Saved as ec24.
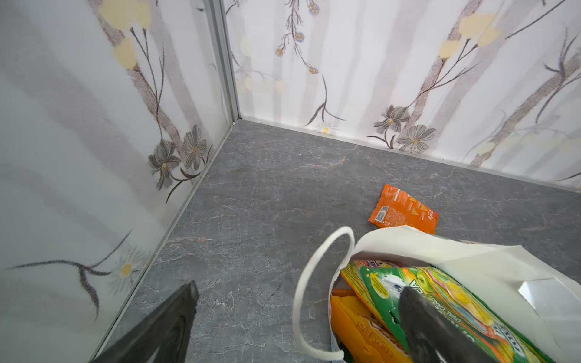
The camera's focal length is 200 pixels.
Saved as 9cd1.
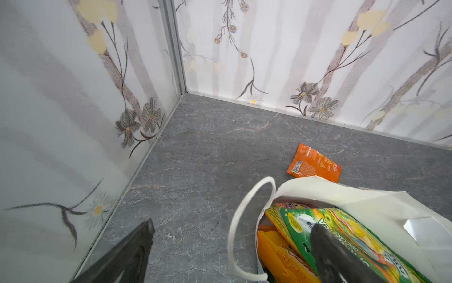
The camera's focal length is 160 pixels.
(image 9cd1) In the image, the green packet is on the right.
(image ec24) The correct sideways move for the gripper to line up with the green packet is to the right.
